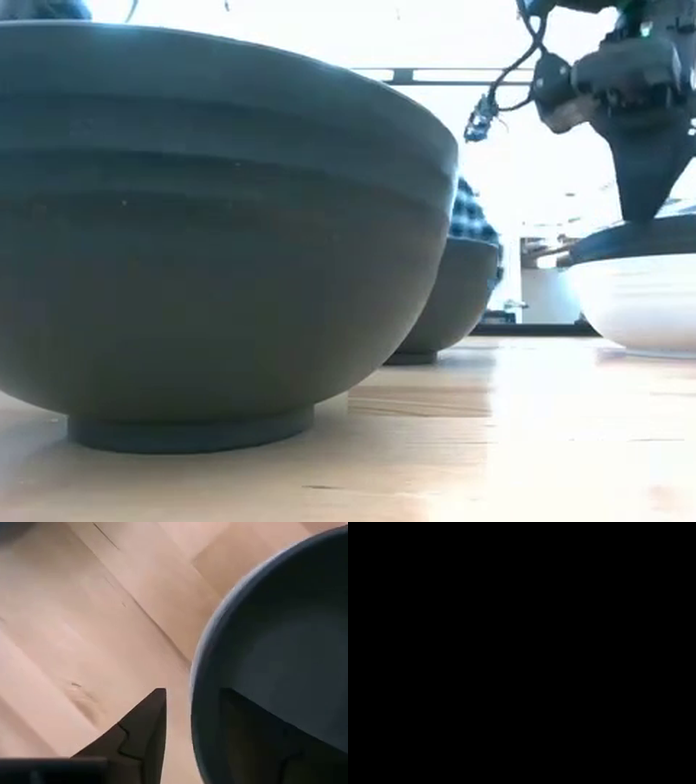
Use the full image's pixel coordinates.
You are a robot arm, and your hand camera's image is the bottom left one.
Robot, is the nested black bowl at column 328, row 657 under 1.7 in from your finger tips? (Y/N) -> N
